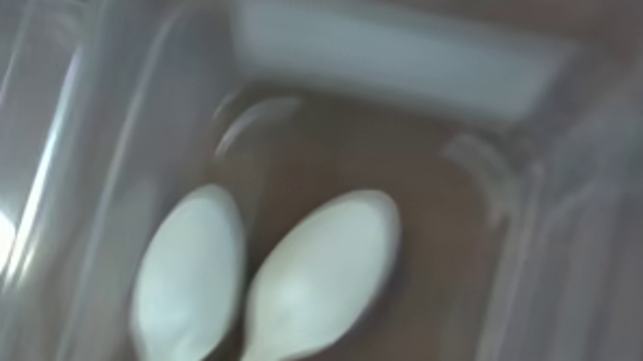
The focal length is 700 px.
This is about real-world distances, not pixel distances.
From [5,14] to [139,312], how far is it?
0.138 m

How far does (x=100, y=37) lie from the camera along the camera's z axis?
26.8 centimetres

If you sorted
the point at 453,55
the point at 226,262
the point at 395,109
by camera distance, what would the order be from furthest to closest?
1. the point at 395,109
2. the point at 226,262
3. the point at 453,55

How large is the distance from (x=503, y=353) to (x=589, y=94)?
9.1cm

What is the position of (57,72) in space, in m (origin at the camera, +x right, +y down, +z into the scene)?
(-0.104, -0.043, 0.267)

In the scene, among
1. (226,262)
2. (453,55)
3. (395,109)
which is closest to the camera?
(453,55)

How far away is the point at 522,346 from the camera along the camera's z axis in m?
0.241

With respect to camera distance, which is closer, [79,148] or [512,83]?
[512,83]

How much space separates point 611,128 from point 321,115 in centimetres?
9.4

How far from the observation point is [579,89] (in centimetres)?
25.6

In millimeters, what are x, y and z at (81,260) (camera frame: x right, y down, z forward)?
(-90, 30, 252)

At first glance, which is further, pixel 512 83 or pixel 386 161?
pixel 386 161

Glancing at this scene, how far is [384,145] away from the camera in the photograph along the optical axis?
0.255 metres

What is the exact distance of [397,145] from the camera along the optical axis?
0.255 meters

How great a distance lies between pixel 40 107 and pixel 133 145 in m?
0.043

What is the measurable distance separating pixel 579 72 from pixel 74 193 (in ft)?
0.598

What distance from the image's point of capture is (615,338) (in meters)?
0.240

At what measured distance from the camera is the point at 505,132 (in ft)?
0.835

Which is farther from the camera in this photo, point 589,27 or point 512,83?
point 589,27

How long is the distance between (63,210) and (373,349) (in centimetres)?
12.5

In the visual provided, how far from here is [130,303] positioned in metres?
0.248

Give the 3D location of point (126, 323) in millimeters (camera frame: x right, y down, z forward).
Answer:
(-71, 52, 247)

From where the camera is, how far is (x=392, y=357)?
24.2 centimetres
